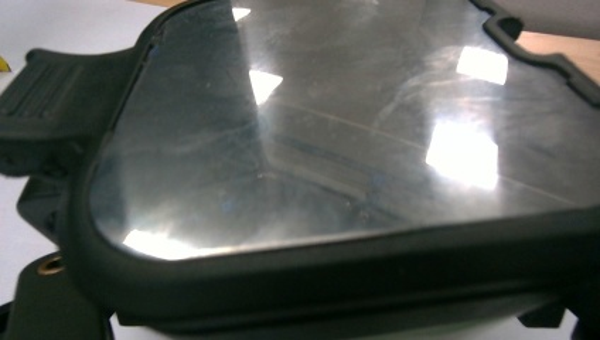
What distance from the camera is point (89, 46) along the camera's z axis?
253 millimetres

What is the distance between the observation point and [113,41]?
0.254 m

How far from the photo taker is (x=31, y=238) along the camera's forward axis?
14.4cm

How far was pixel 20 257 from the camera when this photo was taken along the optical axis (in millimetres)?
136

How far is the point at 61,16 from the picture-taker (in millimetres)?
296

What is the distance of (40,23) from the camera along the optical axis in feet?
0.948

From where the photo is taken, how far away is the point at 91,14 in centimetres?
29.1

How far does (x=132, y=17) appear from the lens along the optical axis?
279 mm

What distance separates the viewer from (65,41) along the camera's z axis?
26.2 cm
